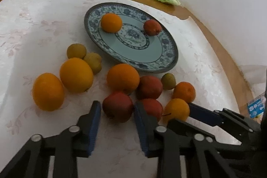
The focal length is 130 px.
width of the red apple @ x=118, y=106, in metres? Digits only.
0.03

